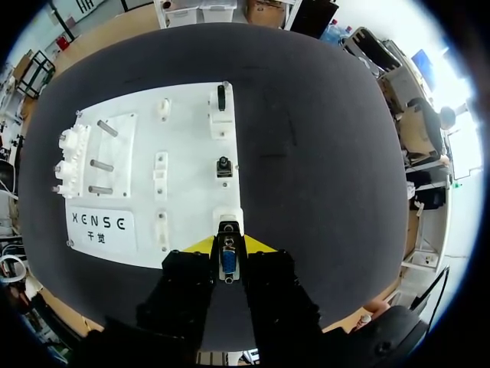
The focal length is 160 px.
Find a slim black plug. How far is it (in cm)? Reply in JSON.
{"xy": [220, 96], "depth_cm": 15.7}
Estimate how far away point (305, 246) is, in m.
0.199
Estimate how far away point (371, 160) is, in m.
0.233
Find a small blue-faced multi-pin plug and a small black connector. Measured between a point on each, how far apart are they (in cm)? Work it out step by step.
Small blue-faced multi-pin plug: at (228, 260), depth ≈ 9.7 cm
Small black connector: at (223, 166), depth ≈ 16.8 cm
Gap in the image plane ≈ 6.6 cm
Depth gap = 16.8 − 9.7 = 7.1 cm
Distance = √(gap in the image plane² + depth gap²) = √(6.6² + 7.1²) = 9.7 cm
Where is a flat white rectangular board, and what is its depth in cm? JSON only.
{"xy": [191, 130], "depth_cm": 19.3}
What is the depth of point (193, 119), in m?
0.196
